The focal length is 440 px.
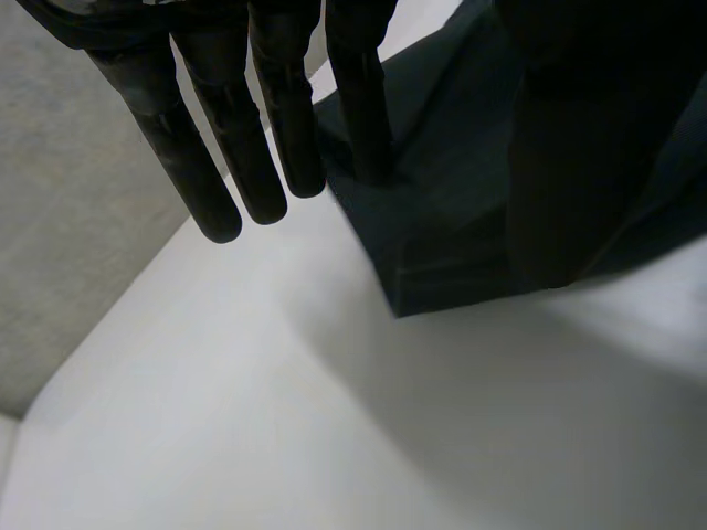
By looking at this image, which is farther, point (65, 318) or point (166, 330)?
point (65, 318)

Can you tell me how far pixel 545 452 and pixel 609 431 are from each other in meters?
0.018

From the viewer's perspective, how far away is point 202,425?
0.809 feet

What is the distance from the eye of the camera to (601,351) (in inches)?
5.15

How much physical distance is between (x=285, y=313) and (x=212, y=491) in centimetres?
10.1

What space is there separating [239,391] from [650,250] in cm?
20.5

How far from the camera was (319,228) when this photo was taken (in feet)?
0.990

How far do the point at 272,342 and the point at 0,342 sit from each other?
1.414 ft

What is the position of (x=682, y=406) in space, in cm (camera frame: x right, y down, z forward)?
(8.3, 3.5, 10.9)

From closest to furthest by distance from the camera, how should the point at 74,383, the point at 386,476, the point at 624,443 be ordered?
1. the point at 624,443
2. the point at 386,476
3. the point at 74,383

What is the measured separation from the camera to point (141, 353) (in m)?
0.372

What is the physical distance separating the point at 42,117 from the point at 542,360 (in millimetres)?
528

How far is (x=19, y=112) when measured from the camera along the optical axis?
0.437 m

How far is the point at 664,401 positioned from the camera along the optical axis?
4.42 inches

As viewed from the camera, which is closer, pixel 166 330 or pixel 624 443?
pixel 624 443

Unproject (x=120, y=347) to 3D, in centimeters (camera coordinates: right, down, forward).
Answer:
(-22.7, 7.7, 41.9)

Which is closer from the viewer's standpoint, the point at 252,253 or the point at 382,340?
the point at 382,340

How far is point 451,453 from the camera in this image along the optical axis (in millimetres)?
142

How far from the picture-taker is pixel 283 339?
24.5 centimetres

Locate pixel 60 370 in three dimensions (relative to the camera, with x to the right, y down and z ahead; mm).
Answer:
(-354, 122, 516)

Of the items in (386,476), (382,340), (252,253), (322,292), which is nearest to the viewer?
(386,476)

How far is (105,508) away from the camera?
10.41 inches

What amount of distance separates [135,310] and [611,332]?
17.72 inches
